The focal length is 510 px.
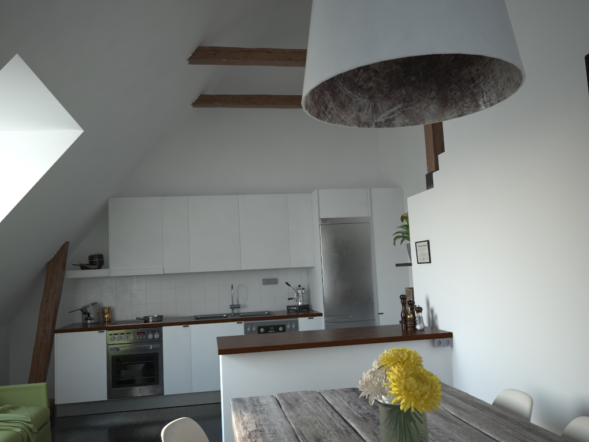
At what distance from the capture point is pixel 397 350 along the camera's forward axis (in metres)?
1.60

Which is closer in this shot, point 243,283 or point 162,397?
point 162,397

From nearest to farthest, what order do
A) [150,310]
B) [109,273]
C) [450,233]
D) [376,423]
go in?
[376,423]
[450,233]
[109,273]
[150,310]

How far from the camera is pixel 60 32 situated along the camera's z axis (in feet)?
9.24

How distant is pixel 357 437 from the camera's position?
6.24 feet

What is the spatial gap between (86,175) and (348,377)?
3.01 m

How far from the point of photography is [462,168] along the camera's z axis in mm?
3488

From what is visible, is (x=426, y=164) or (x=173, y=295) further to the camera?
(x=173, y=295)

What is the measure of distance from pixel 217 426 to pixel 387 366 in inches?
144

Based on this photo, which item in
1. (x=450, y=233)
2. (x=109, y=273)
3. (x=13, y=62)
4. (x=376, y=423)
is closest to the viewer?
(x=376, y=423)

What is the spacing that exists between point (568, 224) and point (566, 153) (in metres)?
0.34

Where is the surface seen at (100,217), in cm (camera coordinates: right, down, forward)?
(-236, -5, 621)

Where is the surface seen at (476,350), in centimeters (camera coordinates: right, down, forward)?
(120, 86, 338)

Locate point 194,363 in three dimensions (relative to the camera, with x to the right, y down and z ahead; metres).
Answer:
(-1.10, 1.57, 5.62)

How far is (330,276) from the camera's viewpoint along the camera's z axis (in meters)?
5.95

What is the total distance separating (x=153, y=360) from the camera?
219 inches

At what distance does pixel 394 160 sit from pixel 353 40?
5.20 m

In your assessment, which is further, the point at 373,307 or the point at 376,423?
the point at 373,307

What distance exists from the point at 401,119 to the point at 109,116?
3.04 metres

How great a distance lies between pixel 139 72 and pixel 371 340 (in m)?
2.79

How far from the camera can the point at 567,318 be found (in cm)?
251

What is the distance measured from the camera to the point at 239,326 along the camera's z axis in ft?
18.8

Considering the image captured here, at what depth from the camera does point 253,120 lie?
6787 mm
